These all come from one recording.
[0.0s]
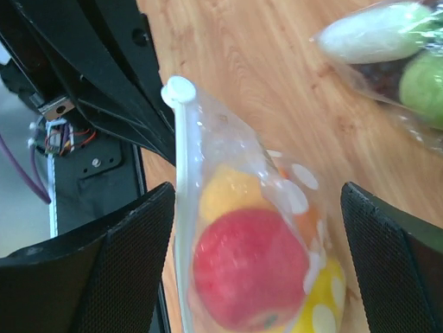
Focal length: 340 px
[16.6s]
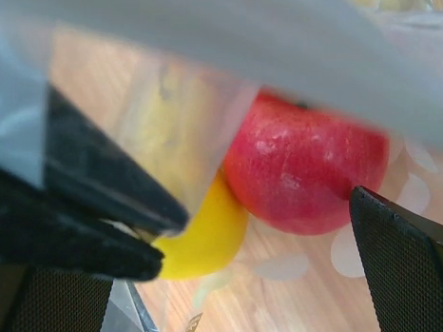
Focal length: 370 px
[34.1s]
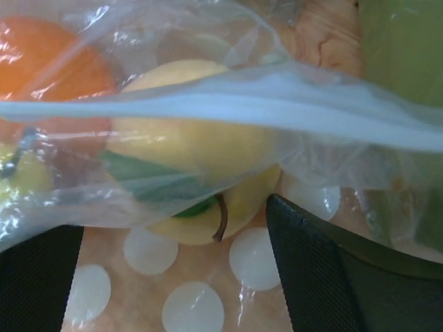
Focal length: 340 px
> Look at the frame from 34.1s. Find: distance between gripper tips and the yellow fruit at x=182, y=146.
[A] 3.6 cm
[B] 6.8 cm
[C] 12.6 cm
[A] 3.6 cm
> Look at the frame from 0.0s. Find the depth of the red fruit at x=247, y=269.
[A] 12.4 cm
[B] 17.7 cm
[B] 17.7 cm
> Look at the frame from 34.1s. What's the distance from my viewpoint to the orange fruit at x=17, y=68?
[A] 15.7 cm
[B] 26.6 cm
[A] 15.7 cm
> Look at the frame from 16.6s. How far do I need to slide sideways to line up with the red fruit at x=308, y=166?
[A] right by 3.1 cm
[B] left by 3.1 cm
[A] right by 3.1 cm
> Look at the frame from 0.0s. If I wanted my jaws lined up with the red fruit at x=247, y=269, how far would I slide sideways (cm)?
left by 0.6 cm
